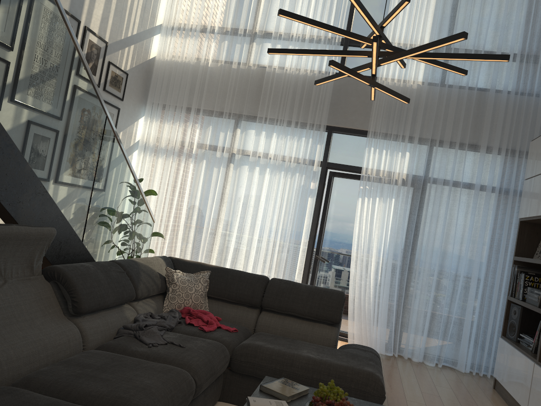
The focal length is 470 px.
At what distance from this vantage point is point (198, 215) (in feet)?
18.6

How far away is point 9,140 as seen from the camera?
7.86ft

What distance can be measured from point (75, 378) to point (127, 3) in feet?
14.8

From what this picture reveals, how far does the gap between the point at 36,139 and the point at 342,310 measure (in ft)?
8.14

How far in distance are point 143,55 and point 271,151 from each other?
78.4 inches

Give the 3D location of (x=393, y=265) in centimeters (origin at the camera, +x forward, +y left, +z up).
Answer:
(520, -137, -69)

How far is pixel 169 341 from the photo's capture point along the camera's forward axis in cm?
280

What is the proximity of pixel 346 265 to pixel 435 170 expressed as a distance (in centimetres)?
152

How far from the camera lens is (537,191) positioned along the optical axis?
4248 millimetres

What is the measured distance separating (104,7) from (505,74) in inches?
171

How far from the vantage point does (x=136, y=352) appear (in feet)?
8.42

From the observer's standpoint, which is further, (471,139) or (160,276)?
(471,139)

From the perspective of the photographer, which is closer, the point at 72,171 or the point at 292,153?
the point at 72,171

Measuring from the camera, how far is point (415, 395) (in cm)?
395

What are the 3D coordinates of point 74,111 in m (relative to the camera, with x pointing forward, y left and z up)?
(2.92, 1.22, 0.57)

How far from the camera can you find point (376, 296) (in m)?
5.09

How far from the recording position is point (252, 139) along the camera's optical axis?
5.78 meters

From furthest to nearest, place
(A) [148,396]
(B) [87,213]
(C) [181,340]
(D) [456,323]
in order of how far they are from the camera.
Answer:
(D) [456,323] > (B) [87,213] > (C) [181,340] > (A) [148,396]

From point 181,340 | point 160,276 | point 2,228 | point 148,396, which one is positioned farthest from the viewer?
point 160,276

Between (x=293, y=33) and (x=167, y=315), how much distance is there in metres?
3.90

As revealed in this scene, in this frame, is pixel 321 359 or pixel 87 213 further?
pixel 87 213

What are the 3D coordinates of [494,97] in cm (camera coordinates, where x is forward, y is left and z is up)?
(513, -245, 116)

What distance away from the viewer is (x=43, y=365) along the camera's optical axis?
7.35ft
